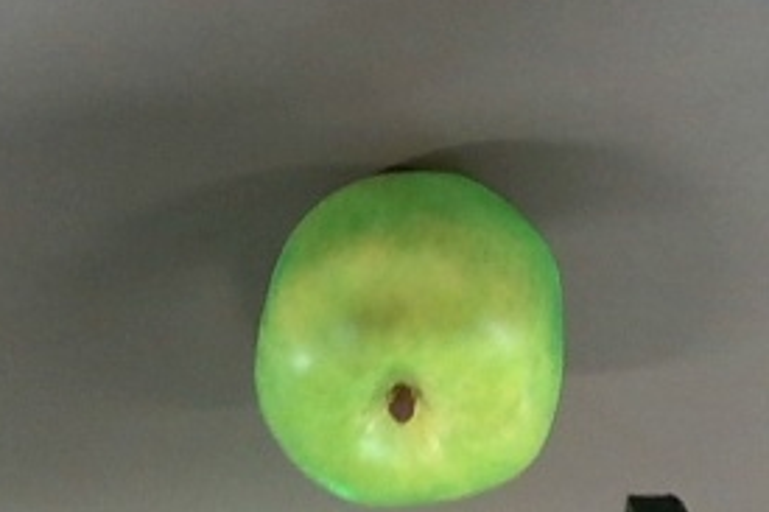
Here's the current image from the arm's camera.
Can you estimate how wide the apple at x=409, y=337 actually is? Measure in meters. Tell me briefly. Around 0.075 meters, I'd say.
